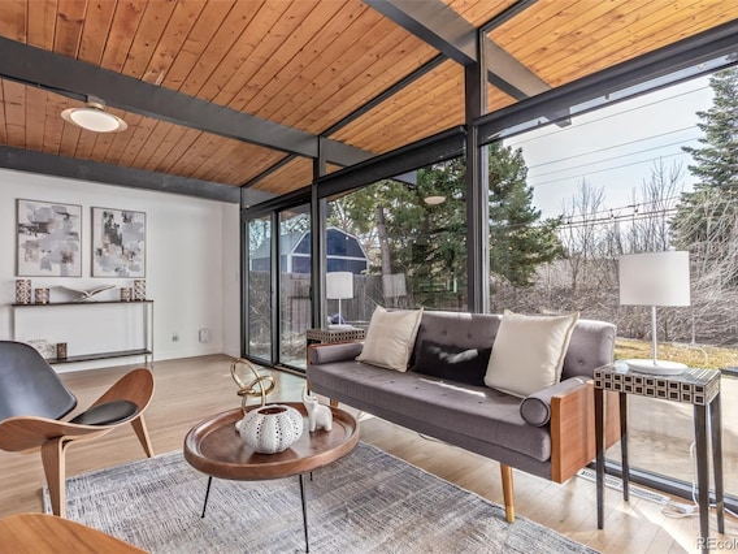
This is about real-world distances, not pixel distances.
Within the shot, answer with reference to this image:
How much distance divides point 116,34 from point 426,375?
3.14m

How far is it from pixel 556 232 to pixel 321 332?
230 cm

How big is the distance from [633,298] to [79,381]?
5.58 metres

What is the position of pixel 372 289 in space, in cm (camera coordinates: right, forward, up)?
(3, 403, -13)

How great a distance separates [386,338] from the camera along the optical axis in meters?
3.06

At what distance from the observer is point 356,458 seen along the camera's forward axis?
2488 mm

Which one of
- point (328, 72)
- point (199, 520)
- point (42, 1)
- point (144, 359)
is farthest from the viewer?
point (144, 359)

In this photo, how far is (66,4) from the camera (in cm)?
234

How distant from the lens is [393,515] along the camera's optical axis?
189 cm

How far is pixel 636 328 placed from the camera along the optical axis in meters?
2.31

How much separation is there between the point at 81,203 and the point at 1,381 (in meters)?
3.86

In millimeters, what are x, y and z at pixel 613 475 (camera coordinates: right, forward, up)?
(1412, 2289, -1142)

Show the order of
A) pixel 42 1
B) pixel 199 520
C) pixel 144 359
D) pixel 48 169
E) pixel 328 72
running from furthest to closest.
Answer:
pixel 144 359 > pixel 48 169 > pixel 328 72 > pixel 42 1 > pixel 199 520

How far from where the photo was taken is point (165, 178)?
5.63 meters

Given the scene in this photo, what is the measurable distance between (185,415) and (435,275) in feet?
8.10

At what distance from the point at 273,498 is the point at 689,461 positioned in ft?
7.22

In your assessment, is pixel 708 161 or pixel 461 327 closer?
pixel 708 161

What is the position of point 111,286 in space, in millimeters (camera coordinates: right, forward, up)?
(-3548, 5363, -133)

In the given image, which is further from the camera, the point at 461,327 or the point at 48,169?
the point at 48,169

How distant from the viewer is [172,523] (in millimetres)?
1822

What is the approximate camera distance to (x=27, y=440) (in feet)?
6.19

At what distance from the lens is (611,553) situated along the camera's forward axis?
1641 mm
